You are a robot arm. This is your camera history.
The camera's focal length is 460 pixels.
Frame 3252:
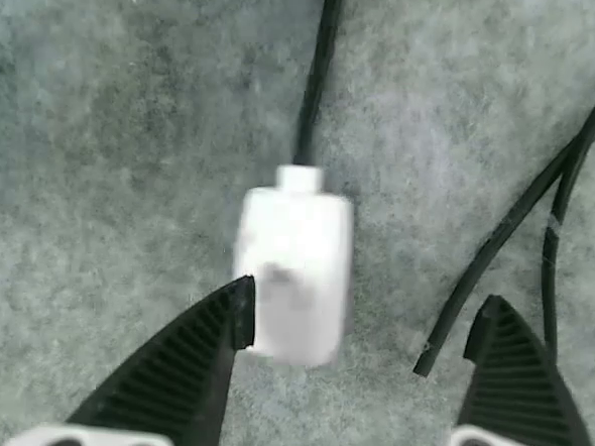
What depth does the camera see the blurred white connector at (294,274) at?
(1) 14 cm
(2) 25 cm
1

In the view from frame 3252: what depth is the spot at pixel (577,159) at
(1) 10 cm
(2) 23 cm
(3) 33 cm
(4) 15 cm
4

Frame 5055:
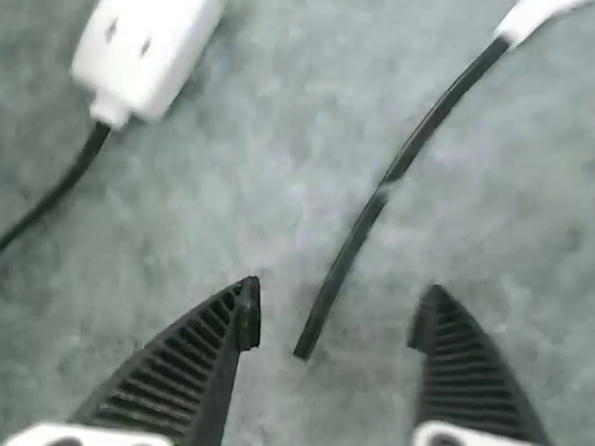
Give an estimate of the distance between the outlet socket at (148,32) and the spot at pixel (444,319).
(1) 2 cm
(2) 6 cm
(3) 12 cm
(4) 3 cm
3

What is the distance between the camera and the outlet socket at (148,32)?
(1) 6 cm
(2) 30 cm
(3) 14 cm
3

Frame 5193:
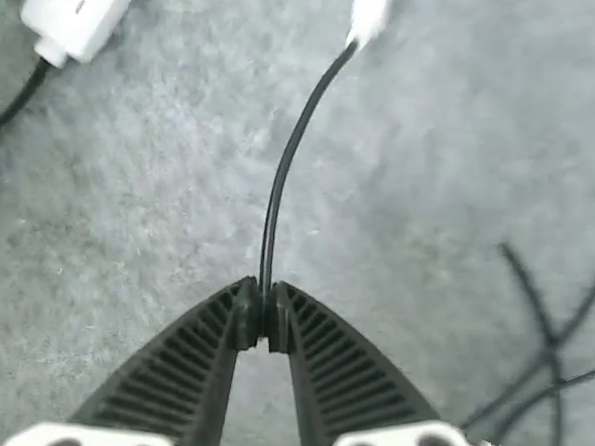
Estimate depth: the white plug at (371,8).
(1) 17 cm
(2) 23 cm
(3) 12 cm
2

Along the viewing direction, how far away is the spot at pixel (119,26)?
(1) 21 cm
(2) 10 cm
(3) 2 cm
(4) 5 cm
1

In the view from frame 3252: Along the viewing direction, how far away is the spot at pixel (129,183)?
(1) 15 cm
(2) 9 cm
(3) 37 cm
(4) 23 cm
1

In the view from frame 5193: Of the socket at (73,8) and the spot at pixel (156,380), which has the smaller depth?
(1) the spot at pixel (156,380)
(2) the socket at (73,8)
1

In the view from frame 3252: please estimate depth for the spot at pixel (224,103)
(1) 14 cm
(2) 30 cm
1

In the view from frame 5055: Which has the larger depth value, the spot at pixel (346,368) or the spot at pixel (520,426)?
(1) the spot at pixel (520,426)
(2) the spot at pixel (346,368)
2

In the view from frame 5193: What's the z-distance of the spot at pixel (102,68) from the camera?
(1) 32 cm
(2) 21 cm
2

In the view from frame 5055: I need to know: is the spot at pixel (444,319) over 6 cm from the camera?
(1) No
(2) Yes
2

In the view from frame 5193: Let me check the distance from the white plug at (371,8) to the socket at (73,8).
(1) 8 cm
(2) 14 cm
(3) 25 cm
2

